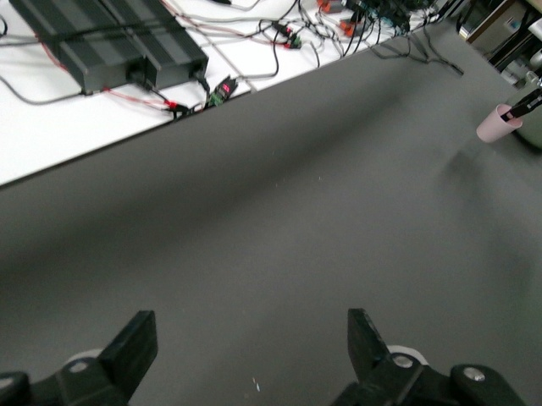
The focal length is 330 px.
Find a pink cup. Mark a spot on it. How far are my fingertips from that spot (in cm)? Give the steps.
Where the fingertips would meet: at (253, 330), depth ≈ 16.4 cm
Pink cup: at (494, 127), depth ≈ 94.4 cm
Forward = object depth − fingertip depth = 94.4 − 16.4 = 78.0 cm
Right of the fingertips ≈ 64.9 cm
Down from the fingertips ≈ -29.3 cm
Straight-line distance = √(forward² + right² + down²) = √(78.0² + 64.9² + (-29.3)²) = 105.6 cm
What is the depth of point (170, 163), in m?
0.571
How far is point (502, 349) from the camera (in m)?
0.649
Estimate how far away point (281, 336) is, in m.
0.500
